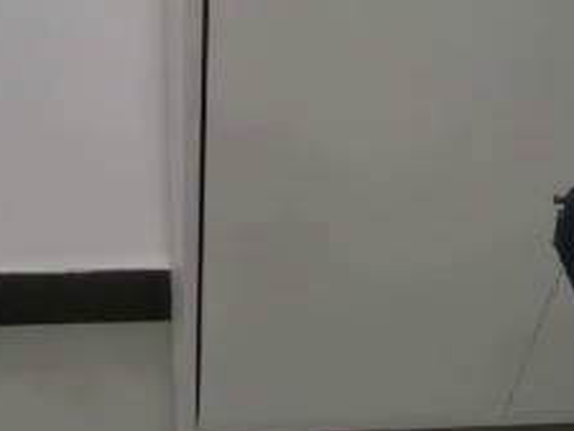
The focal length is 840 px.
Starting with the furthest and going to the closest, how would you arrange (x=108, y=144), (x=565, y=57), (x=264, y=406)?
(x=108, y=144) → (x=264, y=406) → (x=565, y=57)

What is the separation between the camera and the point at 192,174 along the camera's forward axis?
431mm

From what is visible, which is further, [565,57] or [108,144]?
[108,144]

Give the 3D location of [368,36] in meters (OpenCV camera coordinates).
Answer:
(0.036, -0.084, 0.406)

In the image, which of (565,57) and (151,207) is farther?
(151,207)

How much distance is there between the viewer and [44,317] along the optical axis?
2.529 ft

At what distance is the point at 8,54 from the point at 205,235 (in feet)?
0.906

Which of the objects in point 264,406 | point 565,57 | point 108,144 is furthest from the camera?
point 108,144

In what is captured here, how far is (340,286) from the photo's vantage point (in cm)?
50.3

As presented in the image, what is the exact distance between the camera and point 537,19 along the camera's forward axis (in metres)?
0.418

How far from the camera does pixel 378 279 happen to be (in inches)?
19.90

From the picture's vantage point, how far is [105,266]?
2.482 feet

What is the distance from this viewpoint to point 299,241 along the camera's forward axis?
0.475 m

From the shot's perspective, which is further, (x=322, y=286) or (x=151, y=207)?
(x=151, y=207)

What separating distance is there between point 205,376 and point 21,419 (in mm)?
258

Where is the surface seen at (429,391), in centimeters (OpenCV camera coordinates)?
(9.4, 12.1, 58.1)

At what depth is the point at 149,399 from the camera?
733mm

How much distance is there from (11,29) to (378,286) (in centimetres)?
34.0

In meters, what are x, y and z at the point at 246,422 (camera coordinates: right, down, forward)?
(-0.030, 0.142, 0.566)

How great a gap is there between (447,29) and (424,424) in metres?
0.307

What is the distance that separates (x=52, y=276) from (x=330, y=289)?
1.138 ft

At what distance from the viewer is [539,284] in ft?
1.743
